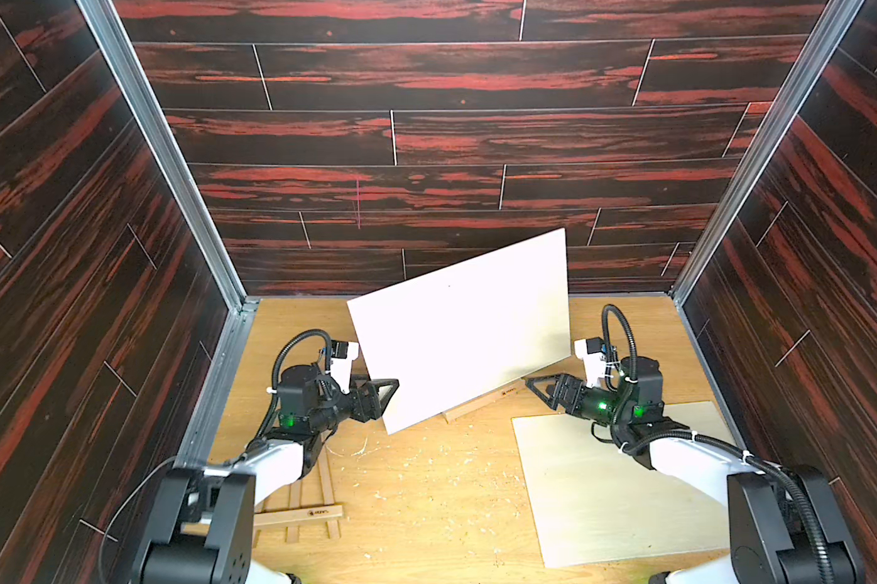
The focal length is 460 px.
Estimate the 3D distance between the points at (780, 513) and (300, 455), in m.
0.575
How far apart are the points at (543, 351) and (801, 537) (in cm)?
60.7
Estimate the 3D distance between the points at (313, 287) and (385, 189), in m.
0.371
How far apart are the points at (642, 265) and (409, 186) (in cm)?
62.7
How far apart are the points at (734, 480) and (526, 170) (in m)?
0.699
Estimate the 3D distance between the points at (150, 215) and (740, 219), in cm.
123.9
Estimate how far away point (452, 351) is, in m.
0.831
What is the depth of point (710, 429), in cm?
99.6
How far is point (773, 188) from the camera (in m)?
0.910
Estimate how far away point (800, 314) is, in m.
0.836
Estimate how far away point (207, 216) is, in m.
1.056
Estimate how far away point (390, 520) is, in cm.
86.3
